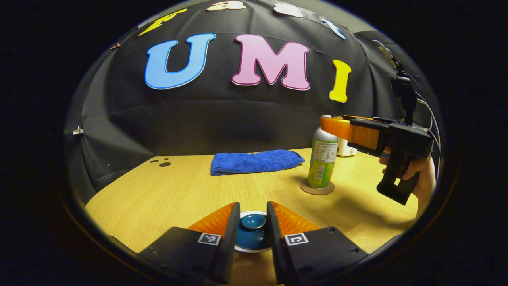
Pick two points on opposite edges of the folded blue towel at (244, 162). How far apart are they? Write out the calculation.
True span ≈ 33.9 cm
Edges: (210, 164), (304, 159)
Span in the image = √((304 − 210)² + (164 − 159)²) = 94 px
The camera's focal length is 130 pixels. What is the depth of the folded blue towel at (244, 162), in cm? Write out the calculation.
Depth = focal length × true span / span in the image = 130 × 33.9 / 94 = 46.9 cm
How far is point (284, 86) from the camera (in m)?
0.49
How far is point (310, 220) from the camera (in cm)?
16.8
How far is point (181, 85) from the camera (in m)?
0.40
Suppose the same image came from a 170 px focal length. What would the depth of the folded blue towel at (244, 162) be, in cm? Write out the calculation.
Depth = focal length × true span / span in the image = 170 × 33.9 / 94 = 61.3 cm
